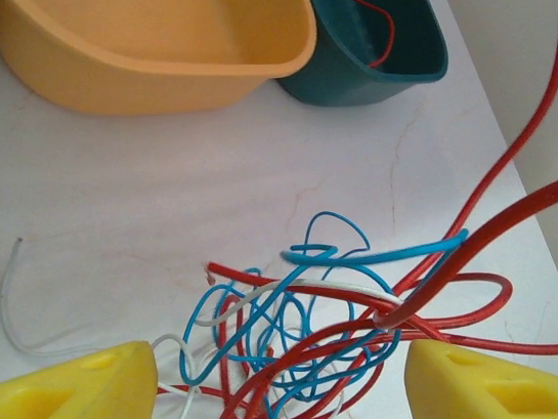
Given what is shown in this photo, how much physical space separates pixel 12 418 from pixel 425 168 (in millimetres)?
387

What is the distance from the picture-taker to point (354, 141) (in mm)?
335

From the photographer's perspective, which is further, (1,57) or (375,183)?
(375,183)

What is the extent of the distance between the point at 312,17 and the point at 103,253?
171 mm

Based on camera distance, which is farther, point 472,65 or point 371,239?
point 472,65

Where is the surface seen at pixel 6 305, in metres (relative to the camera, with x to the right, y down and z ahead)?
(-0.109, 0.039, 0.159)

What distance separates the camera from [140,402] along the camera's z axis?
0.09 m

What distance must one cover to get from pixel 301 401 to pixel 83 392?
0.18 metres

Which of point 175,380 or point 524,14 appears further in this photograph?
point 524,14

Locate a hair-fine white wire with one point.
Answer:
(2,304)

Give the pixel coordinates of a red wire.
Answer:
(391, 23)

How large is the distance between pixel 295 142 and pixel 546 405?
0.784 ft

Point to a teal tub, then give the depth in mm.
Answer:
(356, 69), 252 mm

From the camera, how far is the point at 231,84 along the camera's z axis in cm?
19.9

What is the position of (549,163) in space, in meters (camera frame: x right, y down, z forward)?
(0.385, -0.066, 0.573)

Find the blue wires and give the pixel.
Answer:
(253,325)

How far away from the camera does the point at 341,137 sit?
326 mm

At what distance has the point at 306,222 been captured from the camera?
0.28 m

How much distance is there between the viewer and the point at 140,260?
0.20 metres

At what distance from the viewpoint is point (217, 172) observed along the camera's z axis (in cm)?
24.1

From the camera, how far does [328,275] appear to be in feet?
0.88
